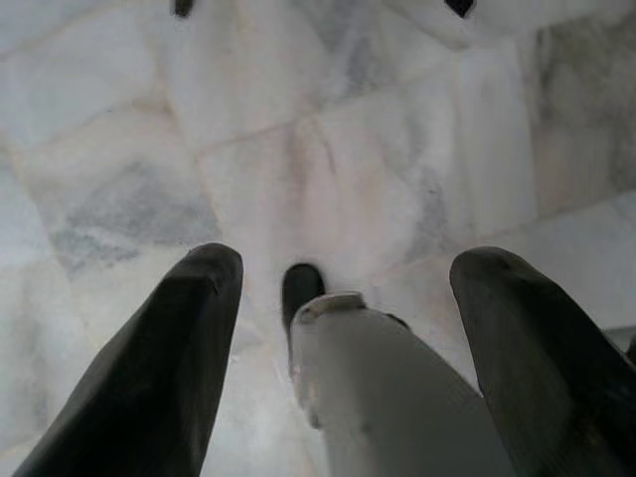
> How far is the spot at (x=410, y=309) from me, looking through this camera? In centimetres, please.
66.1 centimetres
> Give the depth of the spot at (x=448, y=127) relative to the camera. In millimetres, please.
662 millimetres
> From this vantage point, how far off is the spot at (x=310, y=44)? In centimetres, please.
64.8 centimetres
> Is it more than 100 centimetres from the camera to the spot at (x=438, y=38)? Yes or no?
no
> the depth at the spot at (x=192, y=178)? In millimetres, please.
638 millimetres
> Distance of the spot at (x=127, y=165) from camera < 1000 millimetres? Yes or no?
yes
